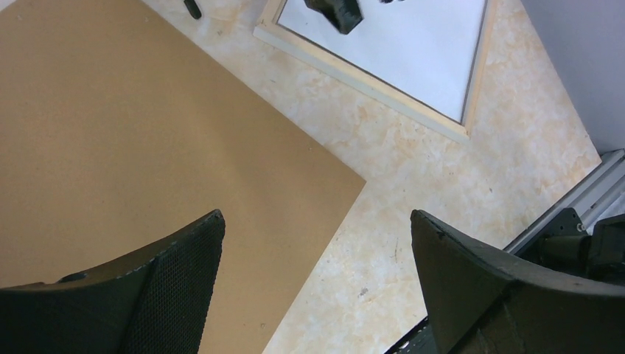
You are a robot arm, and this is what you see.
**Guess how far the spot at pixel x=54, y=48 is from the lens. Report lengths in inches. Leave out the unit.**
12.5

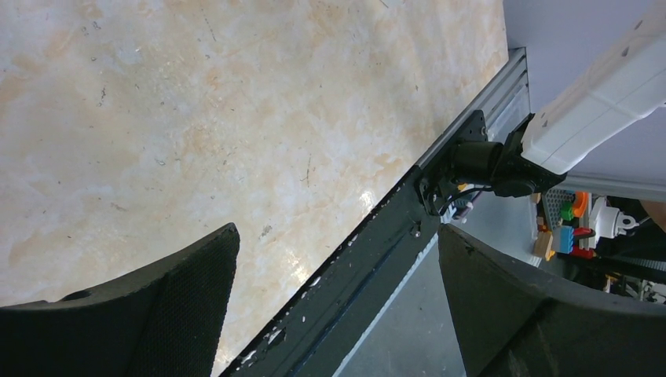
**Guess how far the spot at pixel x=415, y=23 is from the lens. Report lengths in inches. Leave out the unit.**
15.9

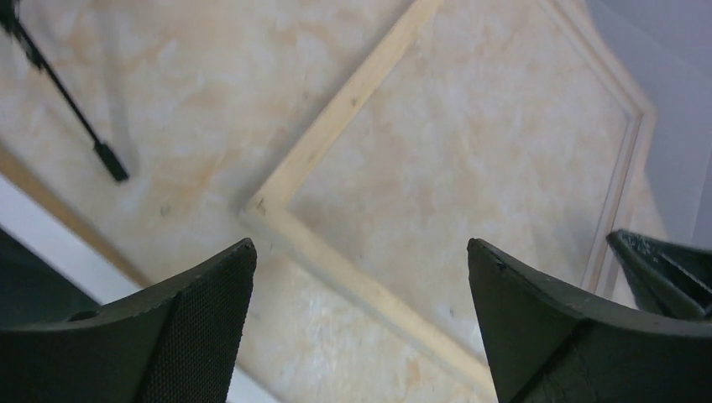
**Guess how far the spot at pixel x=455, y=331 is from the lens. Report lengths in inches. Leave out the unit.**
11.5

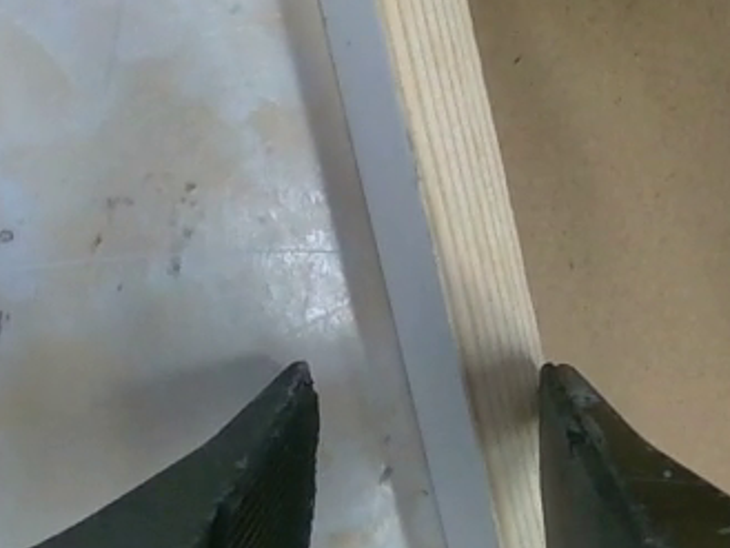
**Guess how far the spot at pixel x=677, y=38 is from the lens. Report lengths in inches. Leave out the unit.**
7.1

